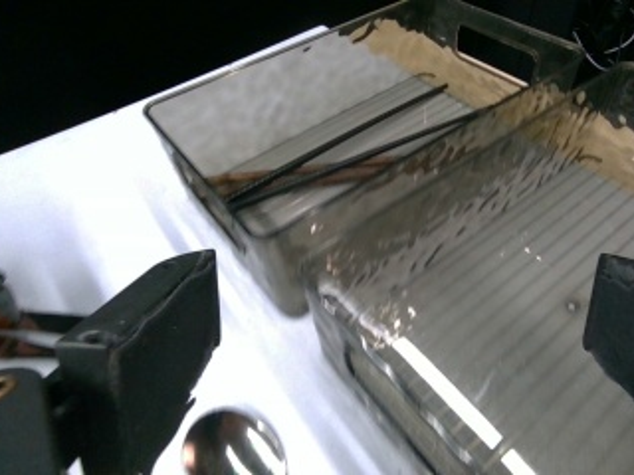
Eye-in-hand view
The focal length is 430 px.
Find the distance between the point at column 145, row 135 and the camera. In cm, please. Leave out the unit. 40.6
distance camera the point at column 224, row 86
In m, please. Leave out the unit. 0.313
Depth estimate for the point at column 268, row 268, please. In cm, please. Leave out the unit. 22.3
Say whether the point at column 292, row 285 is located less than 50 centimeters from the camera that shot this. Yes
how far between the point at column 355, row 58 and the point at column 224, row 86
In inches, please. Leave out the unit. 4.6
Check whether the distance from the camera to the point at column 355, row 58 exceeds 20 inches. No
